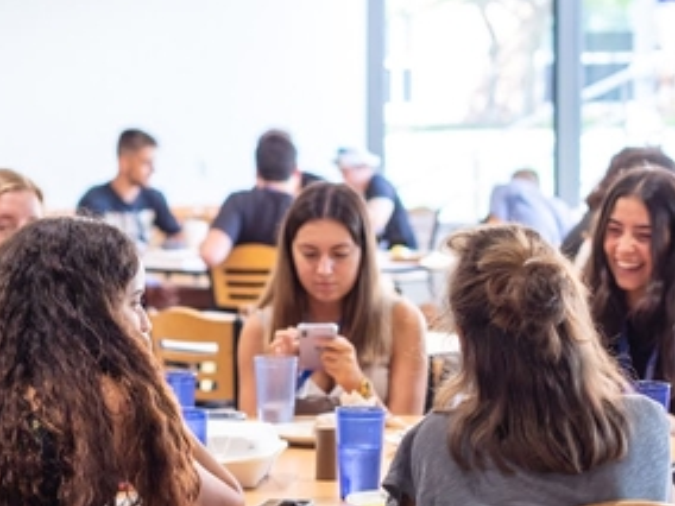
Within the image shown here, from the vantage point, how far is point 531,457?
2521 millimetres

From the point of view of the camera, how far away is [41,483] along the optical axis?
245 cm

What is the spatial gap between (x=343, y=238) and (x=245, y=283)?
3361 millimetres

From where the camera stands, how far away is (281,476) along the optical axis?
10.8 feet

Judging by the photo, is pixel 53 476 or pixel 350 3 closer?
pixel 53 476

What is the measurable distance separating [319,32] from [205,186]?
1.31m

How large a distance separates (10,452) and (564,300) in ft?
2.46

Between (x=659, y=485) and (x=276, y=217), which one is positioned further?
(x=276, y=217)

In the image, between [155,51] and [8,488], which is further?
[155,51]

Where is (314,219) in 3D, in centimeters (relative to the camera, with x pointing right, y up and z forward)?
(-5, 7, 423)

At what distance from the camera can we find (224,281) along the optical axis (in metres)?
7.62

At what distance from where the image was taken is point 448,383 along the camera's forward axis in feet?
8.65

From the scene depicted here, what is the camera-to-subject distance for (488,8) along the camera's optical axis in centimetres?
1178

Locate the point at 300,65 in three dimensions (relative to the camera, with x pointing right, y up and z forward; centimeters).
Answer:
(-22, 115, 1185)

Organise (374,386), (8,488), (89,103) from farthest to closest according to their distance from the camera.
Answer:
(89,103) > (374,386) > (8,488)

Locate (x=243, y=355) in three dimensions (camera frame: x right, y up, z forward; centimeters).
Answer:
(-21, -23, 435)

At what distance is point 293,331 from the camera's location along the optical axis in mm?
3927

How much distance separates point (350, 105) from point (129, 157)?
3.61 metres

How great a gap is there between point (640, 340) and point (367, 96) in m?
8.24

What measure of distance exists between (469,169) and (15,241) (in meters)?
9.48

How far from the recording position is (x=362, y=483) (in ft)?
9.98

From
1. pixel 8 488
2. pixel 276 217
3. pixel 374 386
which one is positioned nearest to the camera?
pixel 8 488

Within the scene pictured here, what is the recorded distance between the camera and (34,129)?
10612 millimetres
